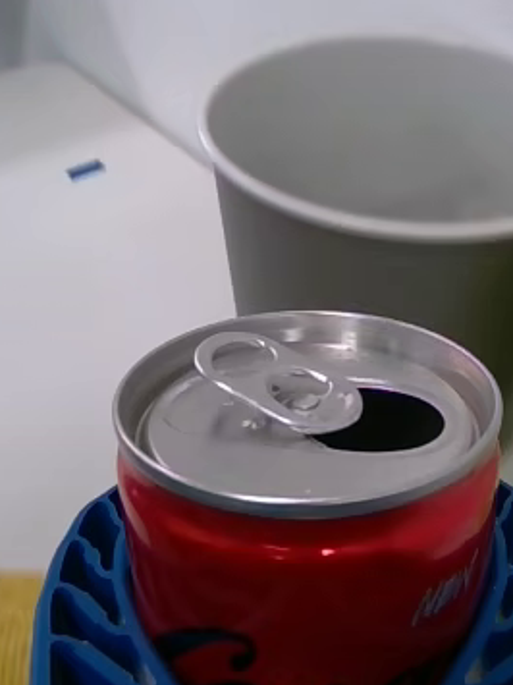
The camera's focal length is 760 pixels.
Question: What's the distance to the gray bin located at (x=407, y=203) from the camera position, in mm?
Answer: 487mm

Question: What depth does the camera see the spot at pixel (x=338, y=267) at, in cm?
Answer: 30.8cm

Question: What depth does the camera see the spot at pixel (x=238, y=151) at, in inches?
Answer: 15.4in

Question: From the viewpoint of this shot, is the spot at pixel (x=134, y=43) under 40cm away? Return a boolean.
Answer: false

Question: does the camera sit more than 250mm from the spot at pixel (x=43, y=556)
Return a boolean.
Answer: true

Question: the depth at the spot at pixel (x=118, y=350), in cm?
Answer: 56.8cm

